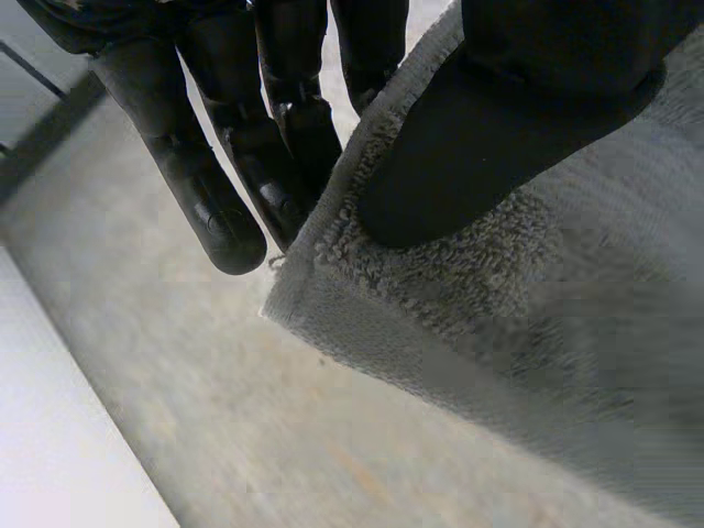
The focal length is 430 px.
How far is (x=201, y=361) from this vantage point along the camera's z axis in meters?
0.656

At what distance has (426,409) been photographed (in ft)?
1.756

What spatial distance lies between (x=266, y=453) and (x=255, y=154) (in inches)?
21.21

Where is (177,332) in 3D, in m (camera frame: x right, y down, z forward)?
(-0.279, 0.104, 0.685)

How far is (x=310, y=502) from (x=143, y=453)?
0.895ft

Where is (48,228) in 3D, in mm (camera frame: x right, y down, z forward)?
(-609, -79, 856)

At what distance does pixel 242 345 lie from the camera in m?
0.644

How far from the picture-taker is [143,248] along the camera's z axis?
0.763 meters

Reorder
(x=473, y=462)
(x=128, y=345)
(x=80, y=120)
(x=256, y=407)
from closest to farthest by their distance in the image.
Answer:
1. (x=473, y=462)
2. (x=256, y=407)
3. (x=128, y=345)
4. (x=80, y=120)

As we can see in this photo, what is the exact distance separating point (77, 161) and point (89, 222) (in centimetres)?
16.6

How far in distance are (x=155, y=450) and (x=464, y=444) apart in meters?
0.443

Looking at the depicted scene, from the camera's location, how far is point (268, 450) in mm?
579

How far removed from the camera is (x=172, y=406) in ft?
2.121

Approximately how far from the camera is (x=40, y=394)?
0.634m

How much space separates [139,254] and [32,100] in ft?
1.429

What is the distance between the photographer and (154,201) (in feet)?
2.589

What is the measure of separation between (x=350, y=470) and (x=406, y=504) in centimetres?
7.9

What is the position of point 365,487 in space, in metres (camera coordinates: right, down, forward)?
(0.016, 0.271, 0.529)

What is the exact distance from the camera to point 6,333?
68.8 cm

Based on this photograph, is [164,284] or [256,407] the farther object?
[164,284]

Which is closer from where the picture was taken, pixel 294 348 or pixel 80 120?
pixel 294 348

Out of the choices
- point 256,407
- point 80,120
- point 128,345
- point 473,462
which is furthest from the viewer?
point 80,120

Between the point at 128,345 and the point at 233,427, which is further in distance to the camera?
the point at 128,345
